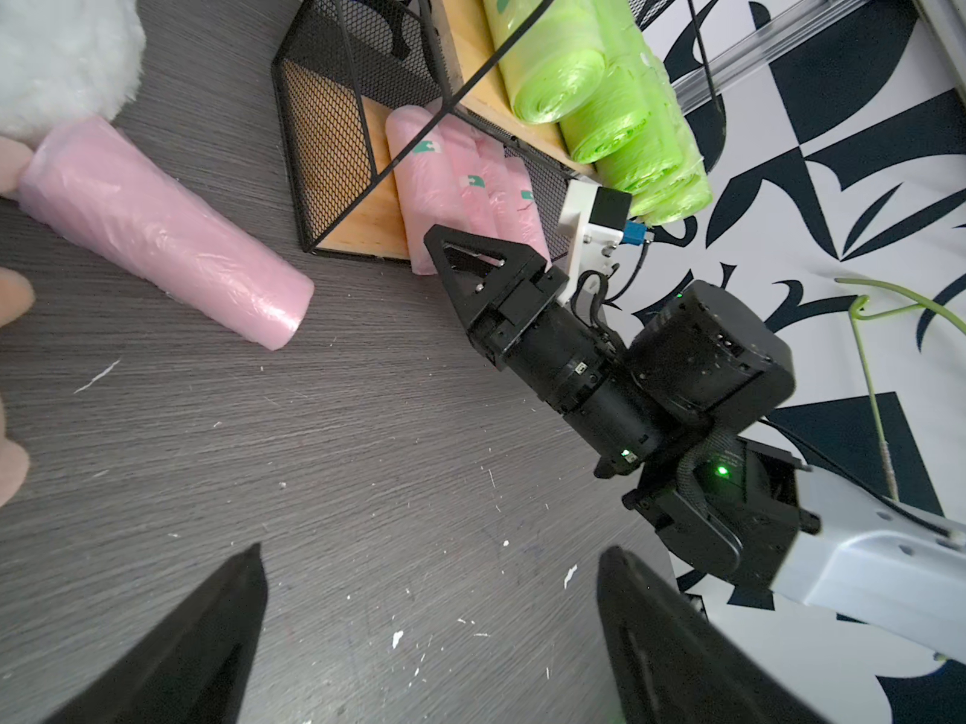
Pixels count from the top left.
In image coordinates where x increases rightward, what sign, positive or negative, does the horizontal displacement from the pink roll @ (x=93, y=187) to the lime green roll @ (x=552, y=66) have?
A) negative B) positive
B
Which way do you tap the pink roll @ (x=93, y=187), left or right in this view, to close the gap between it and the lime green roll @ (x=552, y=66)?
A) left B) right
B
Zoomed in at the top of this image and scrolling down, which of the pink roll @ (x=93, y=187) or the lime green roll @ (x=552, y=66) comes into view first?
A) the lime green roll B) the pink roll
A
